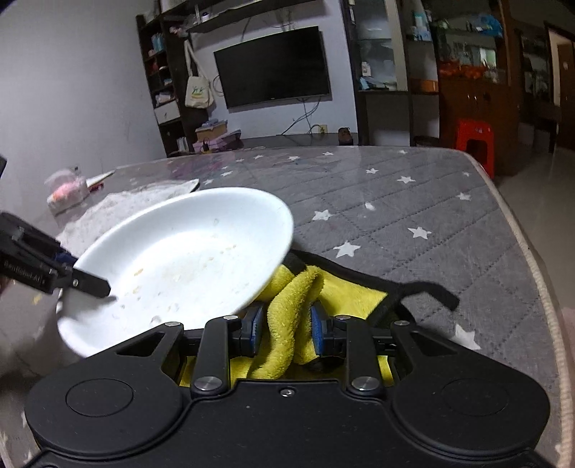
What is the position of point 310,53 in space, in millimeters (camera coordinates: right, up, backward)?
(187, 1526, -1836)

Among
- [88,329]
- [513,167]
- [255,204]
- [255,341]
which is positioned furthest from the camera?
[513,167]

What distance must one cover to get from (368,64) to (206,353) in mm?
1958

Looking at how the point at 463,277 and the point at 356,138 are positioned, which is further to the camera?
the point at 356,138

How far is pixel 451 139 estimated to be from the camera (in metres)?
1.71

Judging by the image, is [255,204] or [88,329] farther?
[255,204]

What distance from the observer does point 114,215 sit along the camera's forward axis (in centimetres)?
43.6

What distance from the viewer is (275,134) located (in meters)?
2.45

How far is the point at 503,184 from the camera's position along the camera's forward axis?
5.288 feet

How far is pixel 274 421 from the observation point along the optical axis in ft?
0.14

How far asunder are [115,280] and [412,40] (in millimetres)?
2078

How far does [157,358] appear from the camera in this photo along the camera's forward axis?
6.3cm

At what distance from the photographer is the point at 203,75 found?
2279mm

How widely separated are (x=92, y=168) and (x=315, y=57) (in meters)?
2.14

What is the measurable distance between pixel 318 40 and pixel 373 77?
634 mm

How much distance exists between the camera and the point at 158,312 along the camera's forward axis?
0.20 m

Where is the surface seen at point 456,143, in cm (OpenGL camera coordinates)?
(121.1, 68.3, -157.2)
